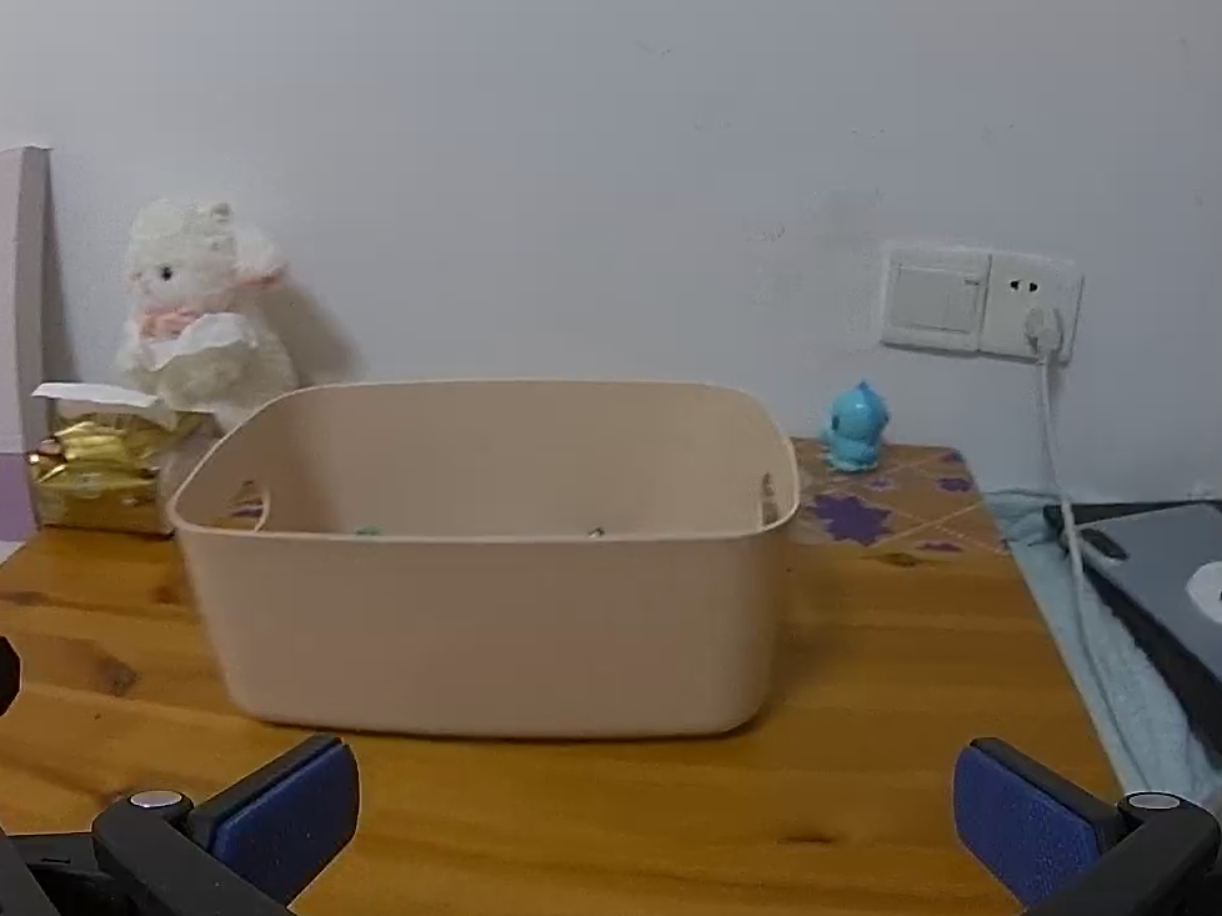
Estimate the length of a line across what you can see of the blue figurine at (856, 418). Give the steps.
Physical size ≈ 7.5 cm
Endpoints: (845, 472), (865, 382)
Size in the image = √((865 - 845)² + (472 - 382)²) = 92 px
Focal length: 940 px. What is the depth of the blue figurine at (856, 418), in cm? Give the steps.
Distance from the camera = focal length × physical size / size in the image = 940 × 7.5 / 92 = 76.6 cm
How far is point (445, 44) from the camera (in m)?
0.676
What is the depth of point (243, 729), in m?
0.439
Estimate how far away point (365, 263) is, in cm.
76.5
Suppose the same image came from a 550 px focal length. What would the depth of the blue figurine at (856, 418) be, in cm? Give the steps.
Distance from the camera = focal length × physical size / size in the image = 550 × 7.5 / 92 = 44.8 cm
